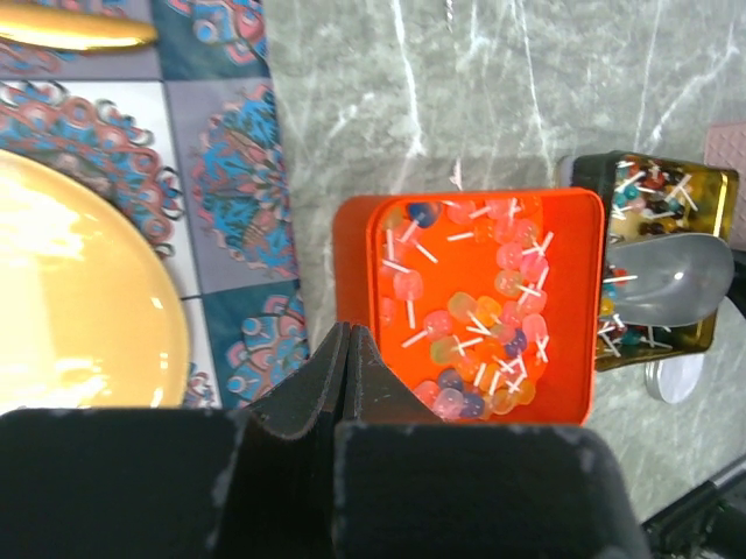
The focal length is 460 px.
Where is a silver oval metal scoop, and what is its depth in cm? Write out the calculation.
Location: (680, 273)
Edges: (618, 288), (733, 272)
Apparent size = √((733 - 618)² + (288 - 272)²) = 116 px
Actual size ≈ 9.2 cm
Depth = focal length × actual size / apparent size = 460 × 9.2 / 116 = 36.5 cm
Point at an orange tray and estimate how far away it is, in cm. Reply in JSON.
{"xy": [568, 212], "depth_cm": 34.1}
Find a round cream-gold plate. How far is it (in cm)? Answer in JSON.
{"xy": [94, 337], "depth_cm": 23.3}
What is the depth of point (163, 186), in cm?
24.3
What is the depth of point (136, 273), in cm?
23.7
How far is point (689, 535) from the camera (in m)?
0.567
